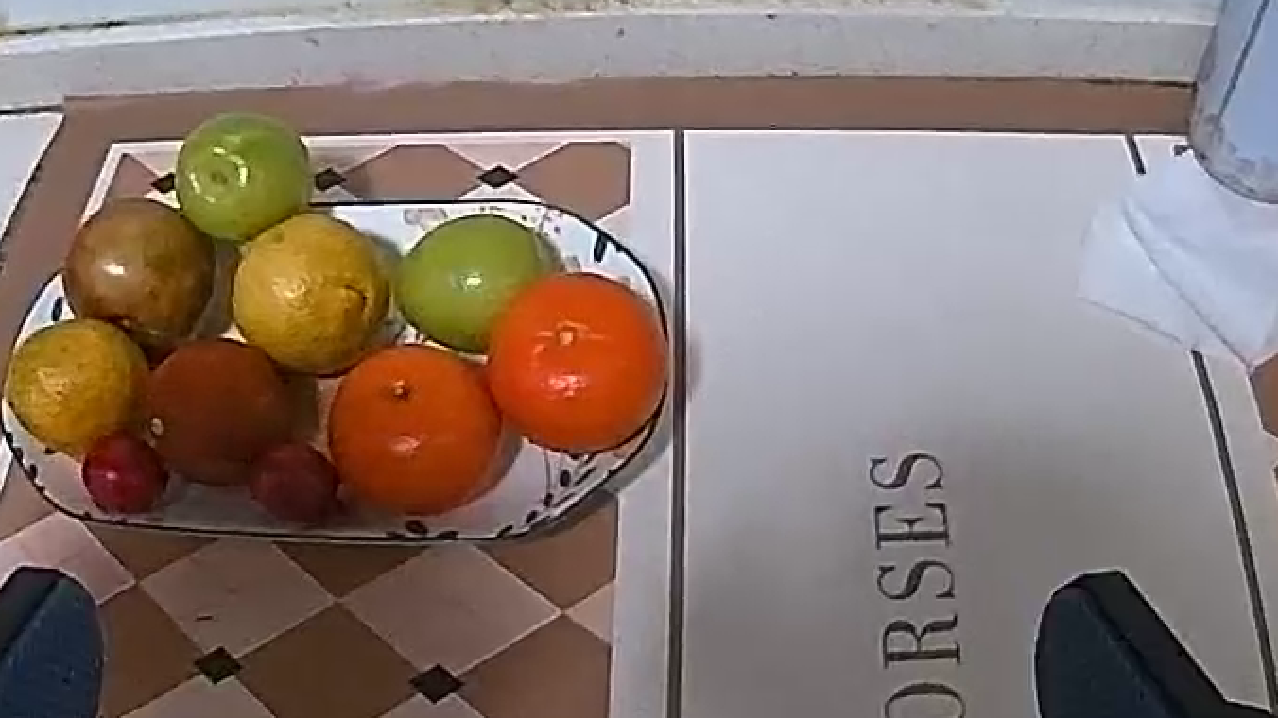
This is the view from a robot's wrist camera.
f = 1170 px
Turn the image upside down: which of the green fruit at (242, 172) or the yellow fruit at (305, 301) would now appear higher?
The yellow fruit.

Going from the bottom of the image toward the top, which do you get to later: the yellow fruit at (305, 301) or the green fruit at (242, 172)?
The green fruit.

